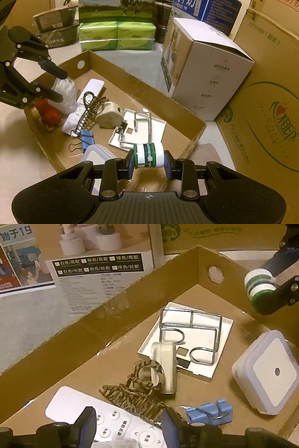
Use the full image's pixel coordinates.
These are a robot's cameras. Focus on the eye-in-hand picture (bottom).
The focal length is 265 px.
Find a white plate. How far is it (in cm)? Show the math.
Pixel: (190, 336)
Opposite edges: (155, 324), (222, 351)
Span in the image = √((222 − 155)² + (351 − 324)²) = 72 px
Real span ≈ 8.5 cm
Depth = focal length × real span / span in the image = 265 × 8.5 / 72 = 31.3 cm
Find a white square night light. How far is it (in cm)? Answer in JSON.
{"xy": [268, 370], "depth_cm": 20.8}
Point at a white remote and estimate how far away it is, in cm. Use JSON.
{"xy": [66, 405], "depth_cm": 24.5}
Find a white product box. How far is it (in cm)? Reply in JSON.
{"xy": [102, 230], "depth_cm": 25.4}
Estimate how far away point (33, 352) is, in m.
0.24
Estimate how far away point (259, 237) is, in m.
0.38
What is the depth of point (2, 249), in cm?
35.8
